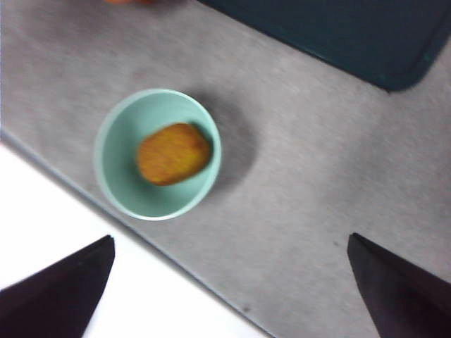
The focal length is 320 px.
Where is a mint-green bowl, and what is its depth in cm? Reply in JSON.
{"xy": [151, 109], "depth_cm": 31.7}
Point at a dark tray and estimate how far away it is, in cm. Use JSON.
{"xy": [385, 41], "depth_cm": 29.9}
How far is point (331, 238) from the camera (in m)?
0.301
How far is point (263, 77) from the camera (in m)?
0.327
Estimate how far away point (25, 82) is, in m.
0.394
